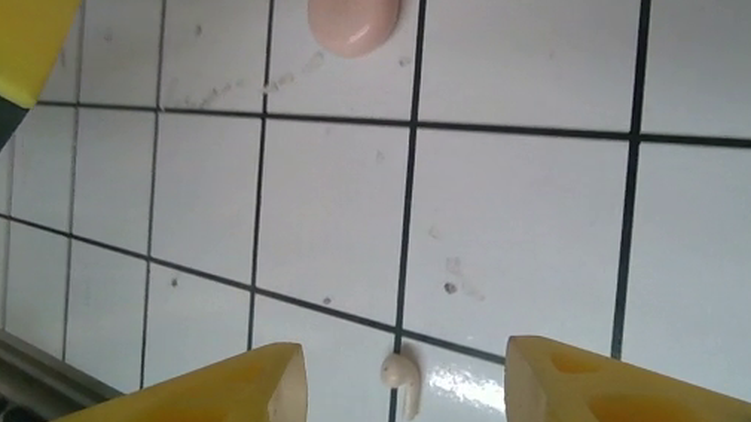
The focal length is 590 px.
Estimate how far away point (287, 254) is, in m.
0.323
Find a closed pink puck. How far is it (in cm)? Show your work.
Pixel: (353, 0)
Endpoints: (308, 0), (402, 0)
Size in the image = 402 − 308 = 94 px
Real size ≈ 4.8 cm
Depth = focal length × real size / size in the image = 590 × 4.8 / 94 = 30.1 cm
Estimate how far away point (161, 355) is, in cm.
38.3
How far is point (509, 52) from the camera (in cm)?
25.4
